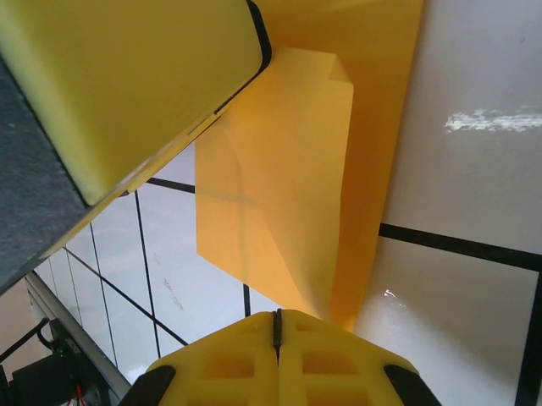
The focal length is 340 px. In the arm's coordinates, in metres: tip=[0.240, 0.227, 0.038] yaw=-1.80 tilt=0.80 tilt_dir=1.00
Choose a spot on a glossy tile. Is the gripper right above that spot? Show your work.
Glossy tile: at (115, 227)
Where the gripper would land: (336, 294)
Gap right in the image ≈ -0.191 m
Gap up in the image ≈ -0.013 m, after correcting for the viewing angle (in raw pixels, the point is above the landing spot)
Image right, in the arm's axes = (cos(yaw), sin(yaw)) = (cos(-1.80), sin(-1.80)) = (-0.227, -0.974)
Image up, in the arm's axes = (-sin(yaw), cos(yaw)) = (0.974, -0.227)
Move = gap right * image right + gap up * image up = -0.191 * (-0.227, -0.974) + (-0.013) * (0.974, -0.227) = (0.031, 0.189) m
Goal = tip + move = (0.240, 0.227) + (0.031, 0.189) = (0.271, 0.416) m
Distance to move = sqrt(0.031^2 + 0.189^2) = 0.192 m
Lined up (within 0.02 m)? 0.192 >= 0.02, so no
